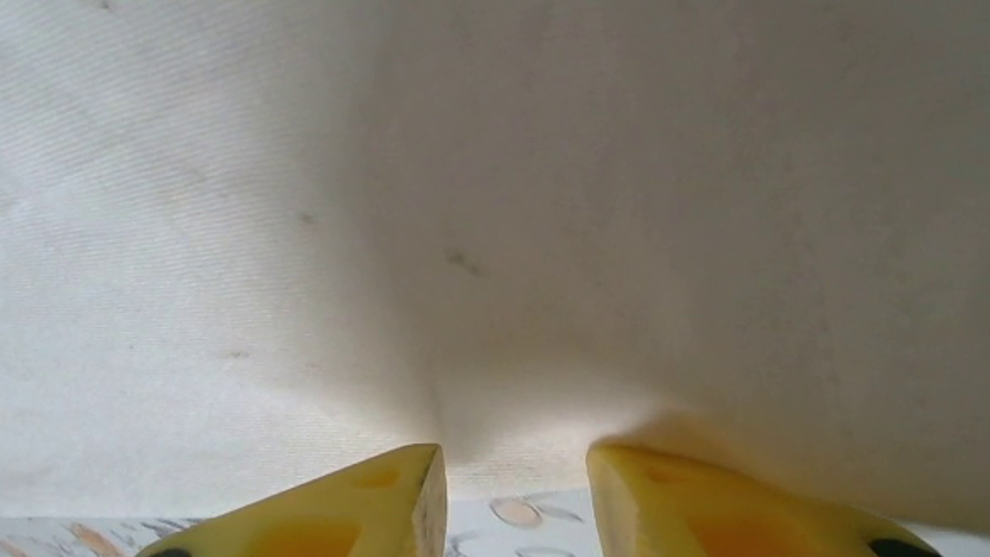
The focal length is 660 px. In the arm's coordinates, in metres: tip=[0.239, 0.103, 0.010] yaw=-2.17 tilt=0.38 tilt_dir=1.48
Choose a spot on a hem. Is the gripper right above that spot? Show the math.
Hem: at (515, 466)
Spot straight below the gripper: (535, 451)
Gap right in the picture ≈ -0.004 m
Gap up in the picture ≈ -0.005 m
Picture right, in the arm's axes = (cos(yaw), sin(yaw)) = (cos(-2.17), sin(-2.17)) = (-0.564, -0.826)
Picture up, in the arm's axes = (-sin(yaw), cos(yaw)) = (0.826, -0.564)
Move = gap right * picture right + gap up * picture up = -0.004 * (-0.564, -0.826) + (-0.005) * (0.826, -0.564) = (-0.002, 0.006) m
New position = tip + move = (0.239, 0.103) + (-0.002, 0.006) = (0.237, 0.109) m
Distance to move = sqrt((-0.002)^2 + 0.006^2) = 0.006 m
Lined up (within 0.02 m)? 0.006 < 0.02, so yes
